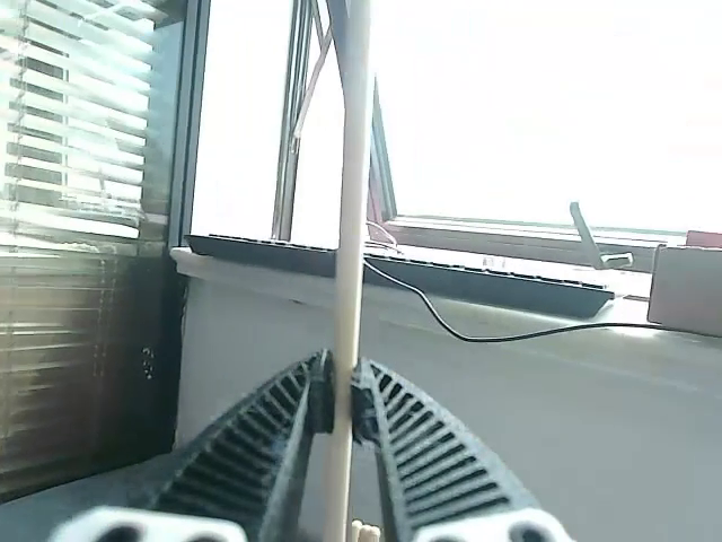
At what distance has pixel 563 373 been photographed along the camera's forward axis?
0.378 meters

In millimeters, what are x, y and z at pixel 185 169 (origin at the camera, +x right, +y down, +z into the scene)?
(-242, -130, 652)

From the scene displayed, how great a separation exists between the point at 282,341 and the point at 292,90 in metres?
0.401

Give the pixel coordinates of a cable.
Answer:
(508, 339)

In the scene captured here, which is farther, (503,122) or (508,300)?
(503,122)

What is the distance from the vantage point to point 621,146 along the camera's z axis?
692mm

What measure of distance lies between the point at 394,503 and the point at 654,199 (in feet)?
2.388

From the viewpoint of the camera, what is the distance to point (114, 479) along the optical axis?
24.55 inches

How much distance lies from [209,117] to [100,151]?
0.456ft

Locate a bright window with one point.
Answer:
(542, 113)

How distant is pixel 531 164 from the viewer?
768 millimetres

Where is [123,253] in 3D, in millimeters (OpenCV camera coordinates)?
(-313, -22, 636)

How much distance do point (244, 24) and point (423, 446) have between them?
0.720 metres

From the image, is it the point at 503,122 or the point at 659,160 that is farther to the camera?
the point at 503,122

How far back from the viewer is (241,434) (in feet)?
0.312

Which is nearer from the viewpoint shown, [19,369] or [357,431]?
[357,431]

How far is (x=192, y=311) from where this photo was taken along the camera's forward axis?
0.674m

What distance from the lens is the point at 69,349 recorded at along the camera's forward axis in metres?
0.601

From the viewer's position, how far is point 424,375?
454mm
